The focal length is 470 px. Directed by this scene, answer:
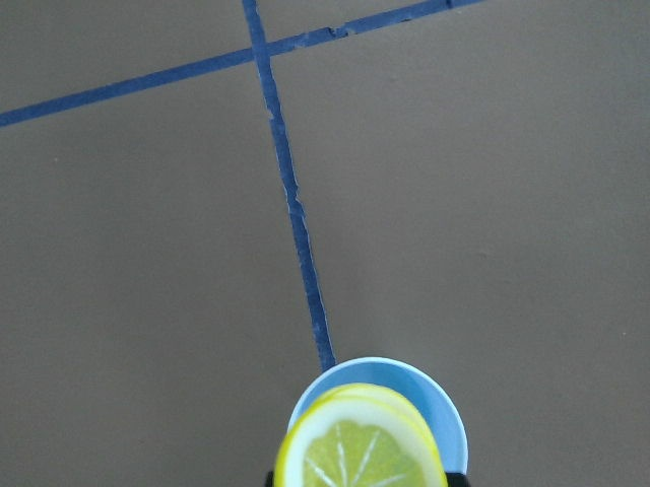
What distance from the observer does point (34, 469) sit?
0.29m

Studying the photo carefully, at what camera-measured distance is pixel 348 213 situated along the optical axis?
29.7 cm

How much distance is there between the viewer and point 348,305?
291 millimetres

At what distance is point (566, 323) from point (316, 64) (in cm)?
22.5

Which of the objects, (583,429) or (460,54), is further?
(460,54)

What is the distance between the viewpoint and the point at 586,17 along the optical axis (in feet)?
0.98

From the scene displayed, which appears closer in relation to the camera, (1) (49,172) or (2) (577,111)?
(2) (577,111)

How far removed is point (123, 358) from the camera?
0.980 feet

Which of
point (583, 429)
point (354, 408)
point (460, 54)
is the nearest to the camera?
point (354, 408)

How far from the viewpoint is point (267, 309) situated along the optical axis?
295mm

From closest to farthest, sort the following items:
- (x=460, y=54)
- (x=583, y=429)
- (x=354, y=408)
(x=354, y=408) → (x=583, y=429) → (x=460, y=54)

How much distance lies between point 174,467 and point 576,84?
0.35 metres

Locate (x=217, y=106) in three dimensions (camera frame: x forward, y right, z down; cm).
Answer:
(31.1, -7.2, -9.0)

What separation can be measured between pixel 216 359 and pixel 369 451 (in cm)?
18.9

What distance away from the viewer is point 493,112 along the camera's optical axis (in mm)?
296

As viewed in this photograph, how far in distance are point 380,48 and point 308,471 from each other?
0.27 metres

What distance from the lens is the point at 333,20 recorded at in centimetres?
31.1

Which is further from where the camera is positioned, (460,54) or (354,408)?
(460,54)

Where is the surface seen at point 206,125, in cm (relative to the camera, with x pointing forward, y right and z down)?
(31.0, -7.9, -7.7)

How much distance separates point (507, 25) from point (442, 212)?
0.13m

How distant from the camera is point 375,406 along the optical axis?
0.421ft

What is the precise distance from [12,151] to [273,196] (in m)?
0.18

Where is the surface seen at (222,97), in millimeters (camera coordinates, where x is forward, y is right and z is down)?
(311, -69, -96)
